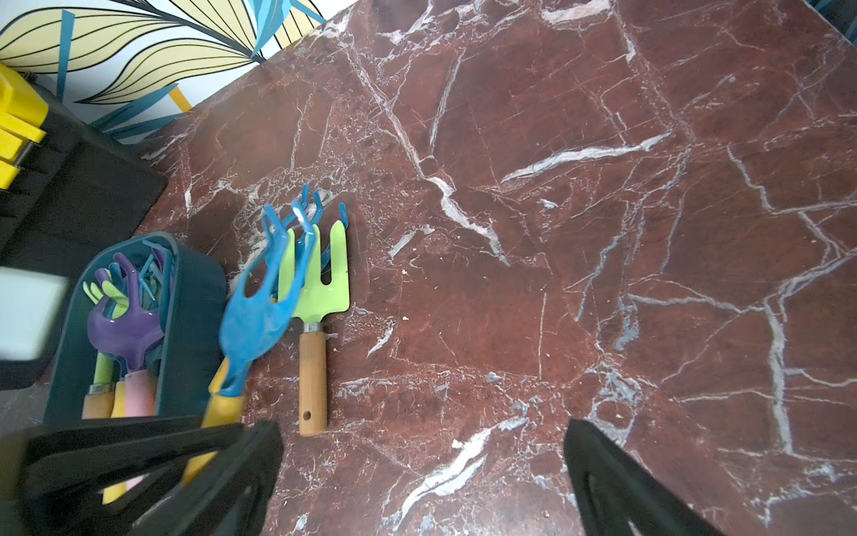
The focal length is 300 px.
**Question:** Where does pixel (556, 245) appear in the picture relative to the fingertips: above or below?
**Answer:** above

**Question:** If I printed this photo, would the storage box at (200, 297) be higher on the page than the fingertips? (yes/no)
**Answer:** yes

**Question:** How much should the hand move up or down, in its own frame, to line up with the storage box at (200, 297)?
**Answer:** 79 mm down

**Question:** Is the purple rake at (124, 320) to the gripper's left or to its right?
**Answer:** left

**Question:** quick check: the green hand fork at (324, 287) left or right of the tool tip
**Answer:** left

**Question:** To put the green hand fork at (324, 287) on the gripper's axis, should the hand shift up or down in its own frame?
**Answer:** down

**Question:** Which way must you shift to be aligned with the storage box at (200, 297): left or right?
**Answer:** left

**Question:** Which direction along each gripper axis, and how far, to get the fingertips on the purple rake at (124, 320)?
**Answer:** 296 mm left, then 93 mm down, then 178 mm forward

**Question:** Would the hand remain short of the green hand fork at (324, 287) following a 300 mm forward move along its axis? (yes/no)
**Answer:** no

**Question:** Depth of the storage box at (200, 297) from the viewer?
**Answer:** 307 mm

